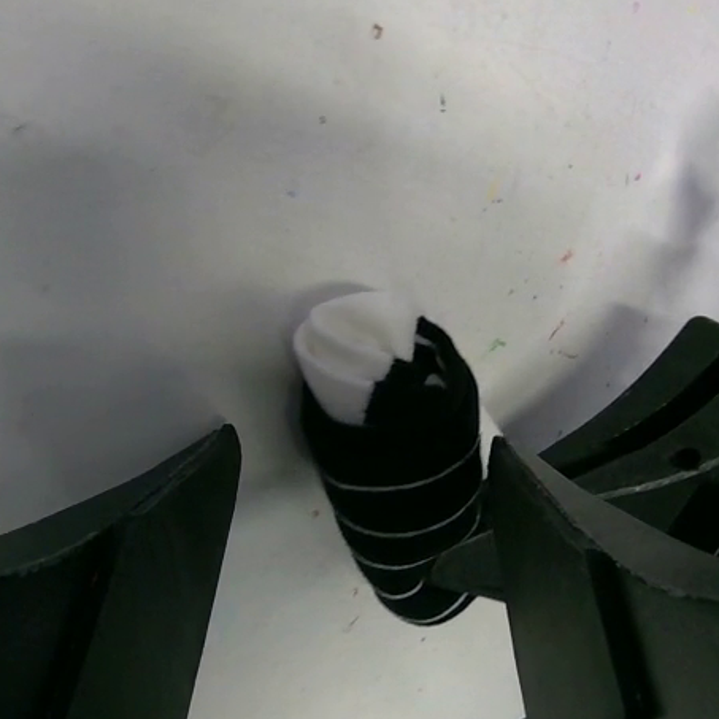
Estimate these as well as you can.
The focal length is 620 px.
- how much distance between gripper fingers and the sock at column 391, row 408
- 1.1cm.
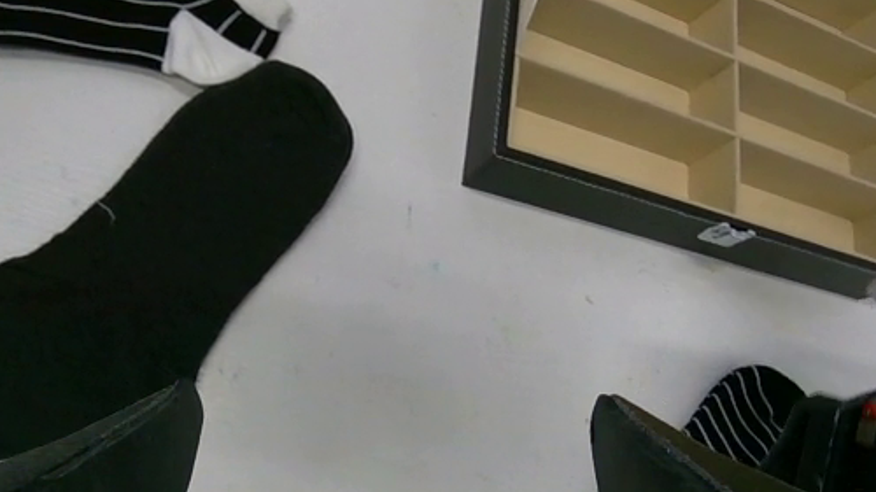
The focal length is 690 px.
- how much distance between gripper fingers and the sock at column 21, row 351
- 23.5cm.
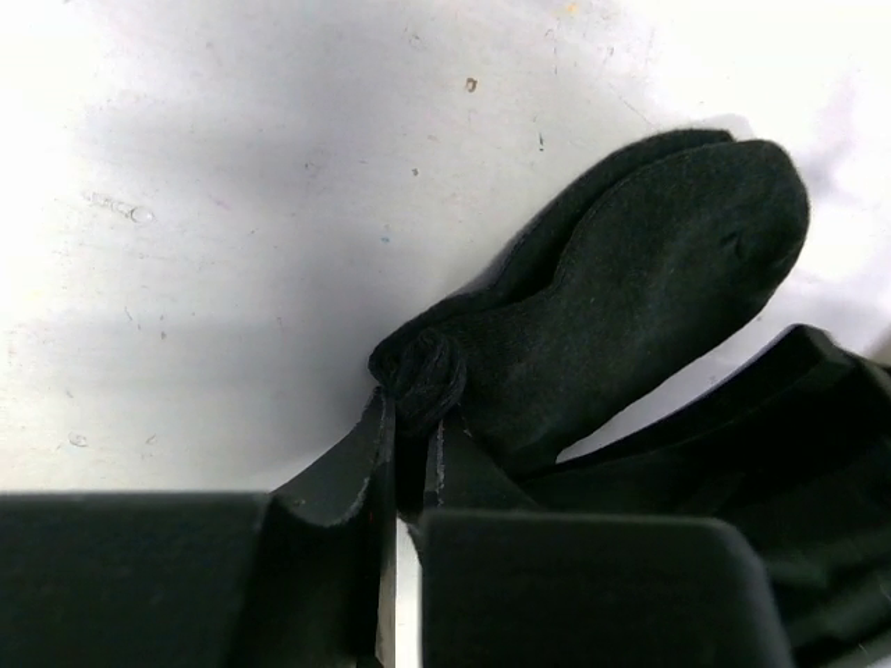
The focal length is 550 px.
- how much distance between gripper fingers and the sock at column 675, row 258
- 9.2cm.
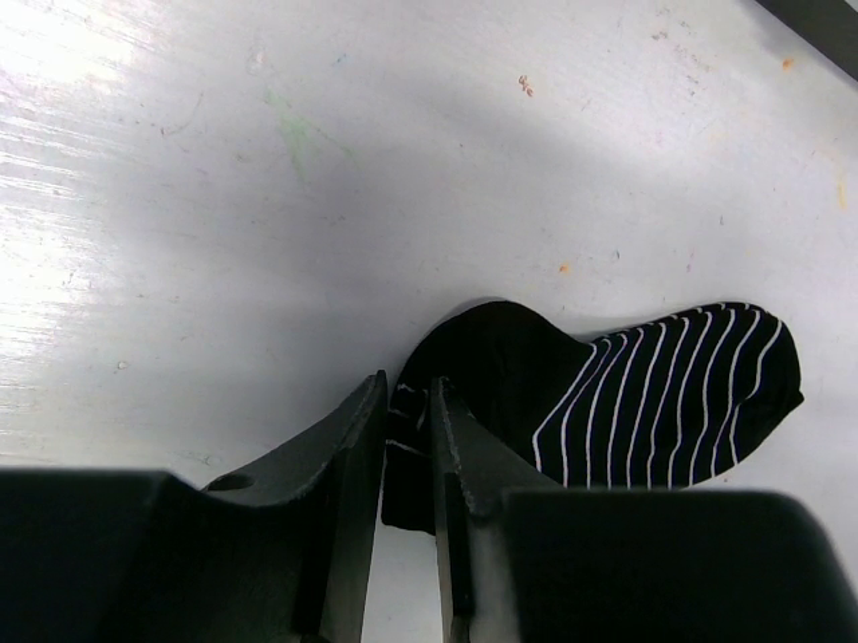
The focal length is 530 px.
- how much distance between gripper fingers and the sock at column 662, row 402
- 10.9cm.
